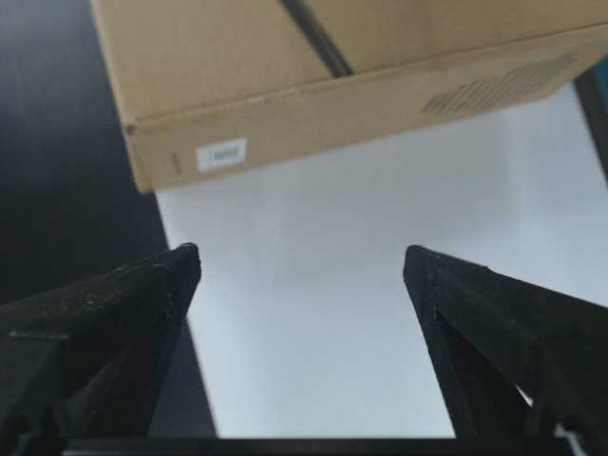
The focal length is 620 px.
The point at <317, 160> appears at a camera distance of thirty-six centimetres.
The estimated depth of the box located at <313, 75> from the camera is twenty-three centimetres.
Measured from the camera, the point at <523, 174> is thirty-eight centimetres away.
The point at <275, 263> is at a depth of thirty-five centimetres.
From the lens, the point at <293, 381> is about thirty-four centimetres away.
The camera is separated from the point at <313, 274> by thirty-five centimetres.
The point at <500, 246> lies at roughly thirty-seven centimetres from the camera.
